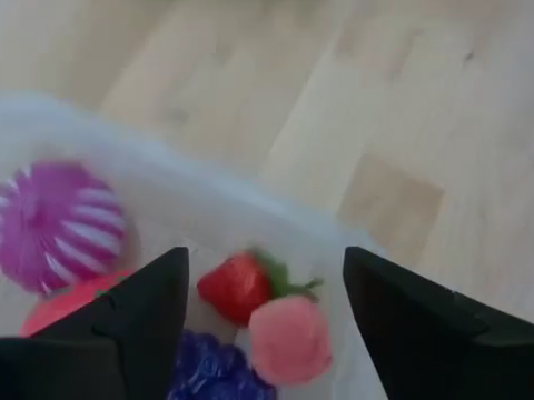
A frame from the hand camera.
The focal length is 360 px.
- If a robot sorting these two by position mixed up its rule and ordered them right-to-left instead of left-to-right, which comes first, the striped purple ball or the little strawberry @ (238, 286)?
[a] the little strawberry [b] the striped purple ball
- a
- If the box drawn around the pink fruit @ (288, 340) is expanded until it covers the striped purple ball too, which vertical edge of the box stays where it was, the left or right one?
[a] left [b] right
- b
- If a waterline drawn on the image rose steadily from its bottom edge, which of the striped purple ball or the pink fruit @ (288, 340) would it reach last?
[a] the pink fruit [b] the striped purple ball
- b
